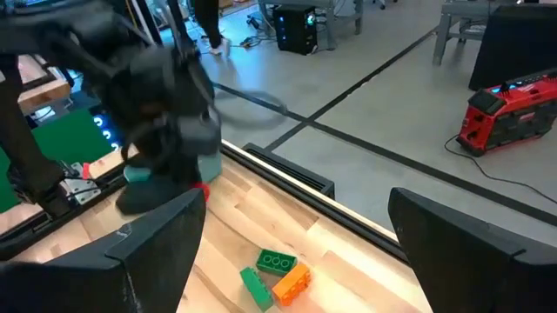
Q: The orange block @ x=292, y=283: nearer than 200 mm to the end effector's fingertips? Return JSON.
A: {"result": false}
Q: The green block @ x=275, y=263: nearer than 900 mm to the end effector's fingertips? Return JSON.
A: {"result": true}
